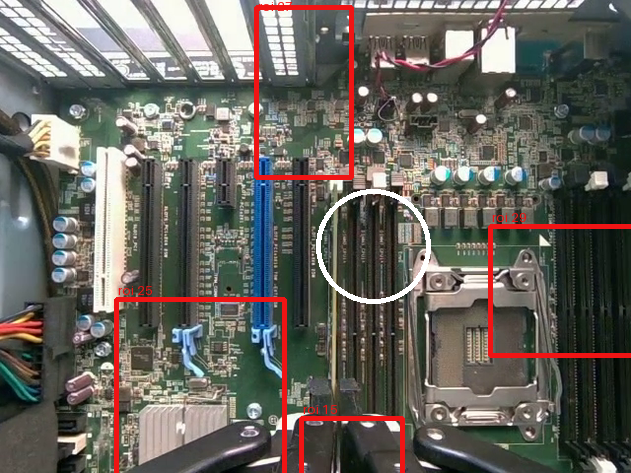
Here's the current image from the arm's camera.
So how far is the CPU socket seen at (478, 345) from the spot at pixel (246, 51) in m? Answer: 0.19 m.
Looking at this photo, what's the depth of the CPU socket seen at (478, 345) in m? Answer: 0.21 m.
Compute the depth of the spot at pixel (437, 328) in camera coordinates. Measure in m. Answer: 0.21 m.
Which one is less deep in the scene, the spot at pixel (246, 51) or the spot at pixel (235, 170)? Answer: The spot at pixel (246, 51).
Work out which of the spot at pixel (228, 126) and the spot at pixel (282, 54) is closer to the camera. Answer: The spot at pixel (282, 54).
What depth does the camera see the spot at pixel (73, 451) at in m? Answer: 0.20 m.
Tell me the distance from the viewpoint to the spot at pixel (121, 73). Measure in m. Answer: 0.21 m.
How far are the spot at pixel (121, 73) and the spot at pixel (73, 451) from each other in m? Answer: 0.20 m.
